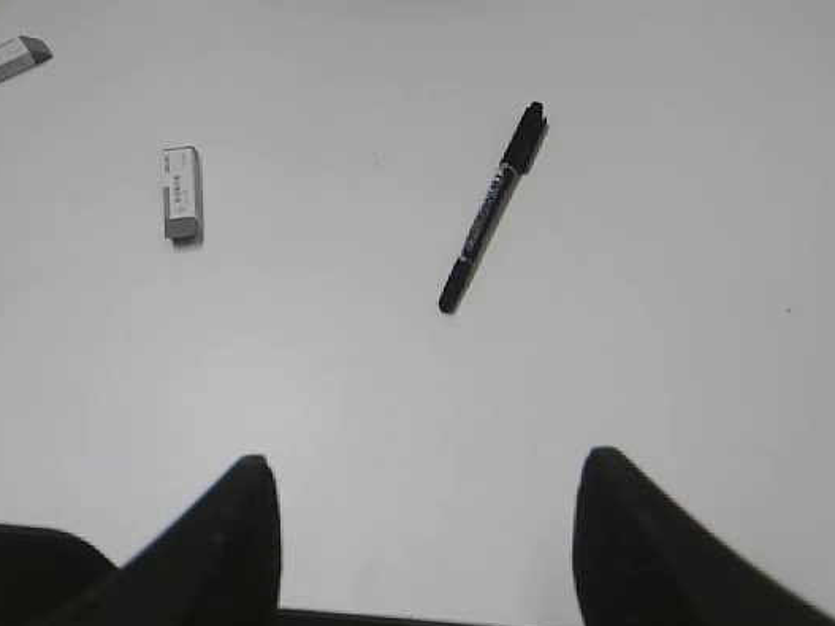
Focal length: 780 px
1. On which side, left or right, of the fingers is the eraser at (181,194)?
left
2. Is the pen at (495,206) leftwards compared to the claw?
nope
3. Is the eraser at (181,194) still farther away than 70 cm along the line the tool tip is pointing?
nope
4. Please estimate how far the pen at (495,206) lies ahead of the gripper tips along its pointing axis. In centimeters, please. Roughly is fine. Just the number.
28
